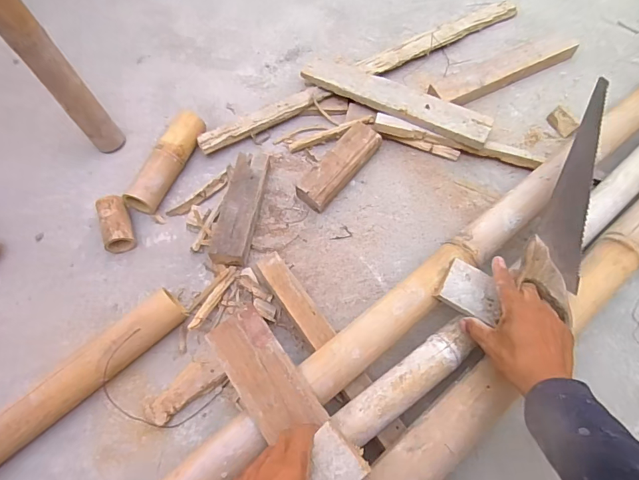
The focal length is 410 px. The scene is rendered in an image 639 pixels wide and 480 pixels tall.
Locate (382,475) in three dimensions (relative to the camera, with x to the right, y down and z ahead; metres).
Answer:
(0.075, 0.280, 0.489)

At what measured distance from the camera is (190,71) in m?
0.924

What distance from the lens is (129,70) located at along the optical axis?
0.903 m

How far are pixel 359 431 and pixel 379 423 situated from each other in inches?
1.15

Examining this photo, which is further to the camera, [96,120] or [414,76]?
[414,76]

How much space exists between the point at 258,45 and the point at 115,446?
2.802ft

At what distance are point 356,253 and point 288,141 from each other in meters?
0.277

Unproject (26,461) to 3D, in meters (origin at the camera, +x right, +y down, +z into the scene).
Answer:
(-0.433, 0.328, 0.619)

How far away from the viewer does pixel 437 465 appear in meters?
0.490

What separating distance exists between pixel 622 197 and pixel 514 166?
7.30 inches

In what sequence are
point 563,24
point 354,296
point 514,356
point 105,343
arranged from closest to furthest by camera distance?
point 514,356
point 105,343
point 354,296
point 563,24

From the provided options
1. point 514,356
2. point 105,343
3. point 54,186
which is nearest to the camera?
point 514,356

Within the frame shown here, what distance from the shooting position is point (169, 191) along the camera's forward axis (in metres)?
0.797

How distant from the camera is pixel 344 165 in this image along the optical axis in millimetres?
758

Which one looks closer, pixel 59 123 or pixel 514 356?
pixel 514 356

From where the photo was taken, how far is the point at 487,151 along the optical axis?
77.5 centimetres

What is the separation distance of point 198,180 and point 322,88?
31.6 centimetres

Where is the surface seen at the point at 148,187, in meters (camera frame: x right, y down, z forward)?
(-0.308, -0.096, 0.745)

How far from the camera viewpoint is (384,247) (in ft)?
2.425

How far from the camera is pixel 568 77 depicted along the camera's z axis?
35.07 inches

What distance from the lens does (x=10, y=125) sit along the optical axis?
2.860 feet

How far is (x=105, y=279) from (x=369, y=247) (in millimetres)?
474
